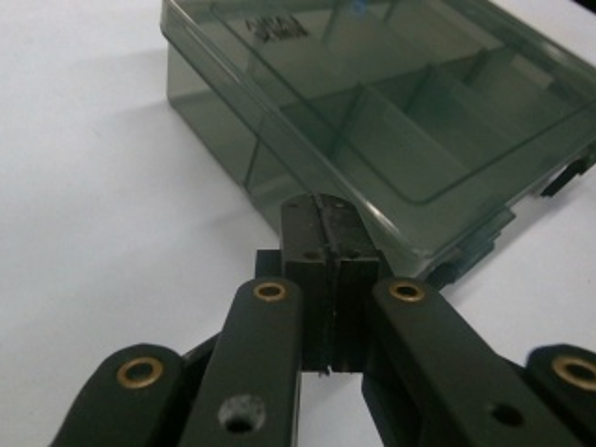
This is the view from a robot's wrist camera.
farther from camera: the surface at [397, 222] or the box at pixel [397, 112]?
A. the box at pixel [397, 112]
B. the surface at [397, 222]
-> A
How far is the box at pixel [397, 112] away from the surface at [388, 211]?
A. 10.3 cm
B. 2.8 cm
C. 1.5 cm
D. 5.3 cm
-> D
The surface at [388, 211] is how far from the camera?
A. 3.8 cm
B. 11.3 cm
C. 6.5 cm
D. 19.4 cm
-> B
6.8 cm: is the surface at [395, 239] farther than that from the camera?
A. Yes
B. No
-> A
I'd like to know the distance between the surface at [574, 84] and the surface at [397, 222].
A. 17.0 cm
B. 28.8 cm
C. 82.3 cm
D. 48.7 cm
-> A
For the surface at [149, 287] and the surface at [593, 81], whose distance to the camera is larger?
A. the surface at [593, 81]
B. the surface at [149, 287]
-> A
